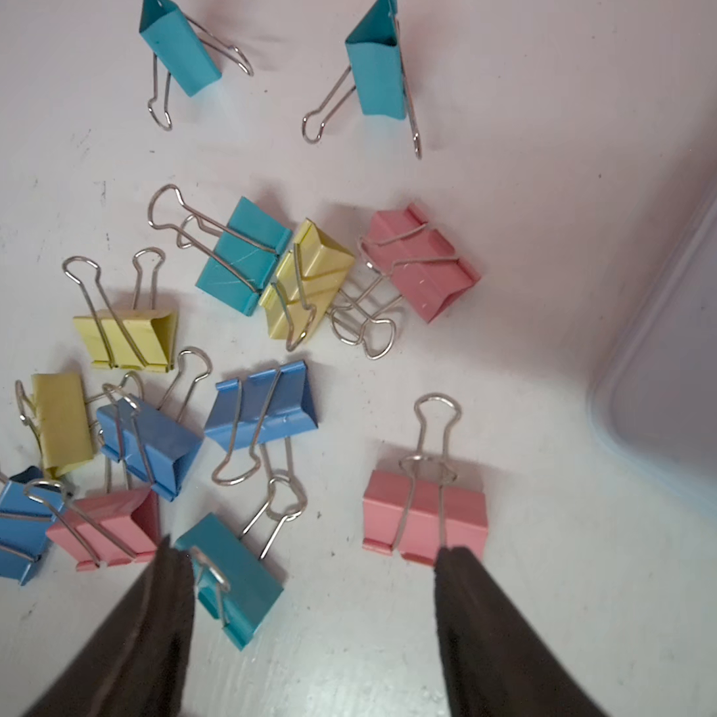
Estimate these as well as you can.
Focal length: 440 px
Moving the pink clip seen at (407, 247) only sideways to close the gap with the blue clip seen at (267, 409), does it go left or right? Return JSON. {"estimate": "left"}
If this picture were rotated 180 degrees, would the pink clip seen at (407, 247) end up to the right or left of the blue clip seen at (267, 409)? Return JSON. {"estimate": "left"}
